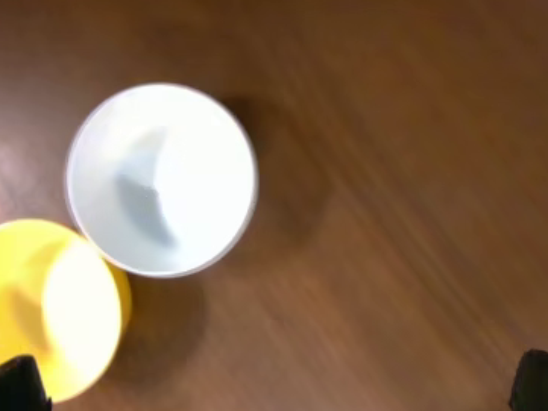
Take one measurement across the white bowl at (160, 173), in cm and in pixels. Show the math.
True size ≈ 12.0 cm
Opposite edges: (94, 243), (230, 115)
Apparent size = sqrt((230 - 94)^2 + (243 - 115)^2) = 187 px
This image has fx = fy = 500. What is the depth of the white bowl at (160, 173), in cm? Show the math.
Distance from the camera = focal length * true size / apparent size = 500 * 12.0 / 187 = 32.1 cm
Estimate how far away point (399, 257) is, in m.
0.339
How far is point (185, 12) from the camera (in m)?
0.348
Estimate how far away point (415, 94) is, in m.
0.335
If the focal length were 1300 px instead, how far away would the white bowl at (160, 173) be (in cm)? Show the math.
Distance from the camera = focal length * true size / apparent size = 1300 * 12.0 / 187 = 83.4 cm
